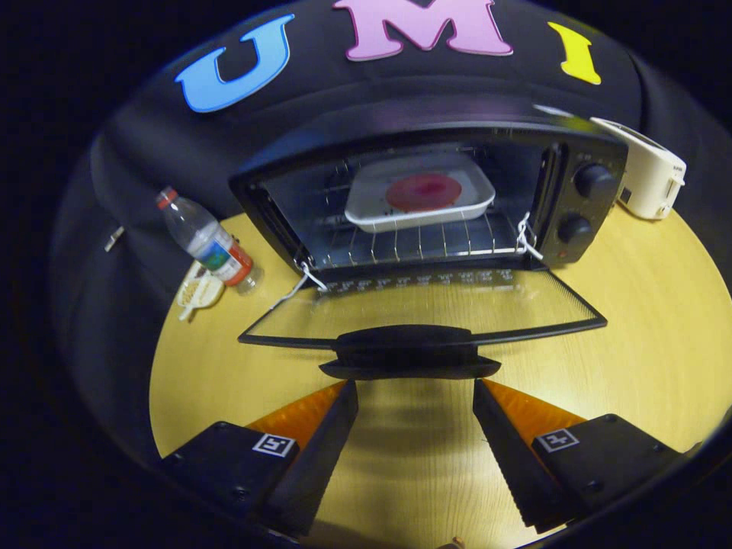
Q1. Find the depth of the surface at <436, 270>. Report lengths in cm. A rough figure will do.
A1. It's about 26 cm away.

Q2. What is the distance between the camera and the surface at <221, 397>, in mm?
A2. Depth: 270 mm.

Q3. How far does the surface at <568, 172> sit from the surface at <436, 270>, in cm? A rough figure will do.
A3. approx 17 cm

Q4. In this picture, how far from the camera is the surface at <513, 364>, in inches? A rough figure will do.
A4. Approximately 8 in.

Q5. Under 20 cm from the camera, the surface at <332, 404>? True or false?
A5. true

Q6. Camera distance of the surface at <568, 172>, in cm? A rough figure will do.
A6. It's about 13 cm away.

